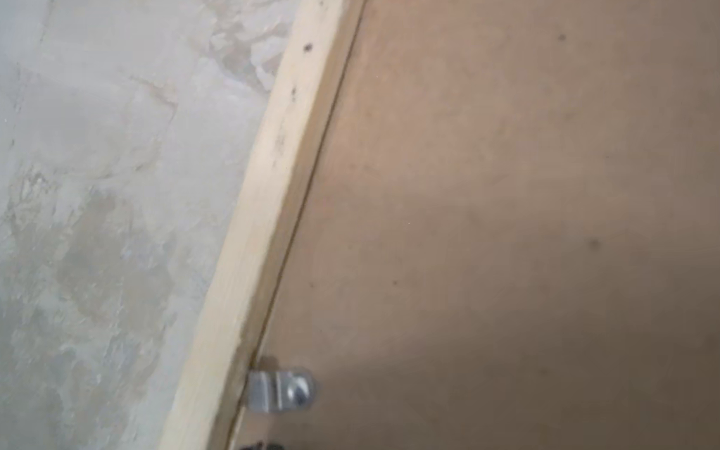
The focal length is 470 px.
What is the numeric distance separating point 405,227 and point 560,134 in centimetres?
3.3

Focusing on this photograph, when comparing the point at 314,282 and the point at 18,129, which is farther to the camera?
the point at 18,129

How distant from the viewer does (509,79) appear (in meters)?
0.104

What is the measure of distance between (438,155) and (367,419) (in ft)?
0.175

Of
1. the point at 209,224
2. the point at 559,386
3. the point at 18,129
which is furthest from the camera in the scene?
the point at 18,129

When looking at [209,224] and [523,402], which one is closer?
[523,402]

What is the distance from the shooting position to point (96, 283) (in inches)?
6.25

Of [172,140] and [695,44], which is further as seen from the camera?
[172,140]

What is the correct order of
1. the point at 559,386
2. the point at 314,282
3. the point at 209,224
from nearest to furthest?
the point at 559,386 → the point at 314,282 → the point at 209,224

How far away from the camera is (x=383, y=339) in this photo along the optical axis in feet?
0.338

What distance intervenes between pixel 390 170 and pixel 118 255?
10.6cm

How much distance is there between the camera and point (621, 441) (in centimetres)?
8.4

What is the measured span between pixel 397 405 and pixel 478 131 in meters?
0.054

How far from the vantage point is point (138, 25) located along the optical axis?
18.4cm

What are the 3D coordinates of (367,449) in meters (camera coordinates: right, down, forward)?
(0.000, 0.042, 0.099)

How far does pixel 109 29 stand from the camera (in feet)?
0.640

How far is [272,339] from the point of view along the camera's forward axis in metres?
0.115

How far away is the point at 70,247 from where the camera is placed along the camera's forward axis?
17.2 cm

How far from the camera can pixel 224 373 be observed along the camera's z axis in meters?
0.109

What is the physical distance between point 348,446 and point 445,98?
0.072m

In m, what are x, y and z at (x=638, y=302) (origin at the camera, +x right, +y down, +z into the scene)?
(0.042, 0.011, 0.087)

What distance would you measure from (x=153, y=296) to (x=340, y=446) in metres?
0.078

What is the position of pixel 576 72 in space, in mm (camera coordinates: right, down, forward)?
(39, -27, 99)
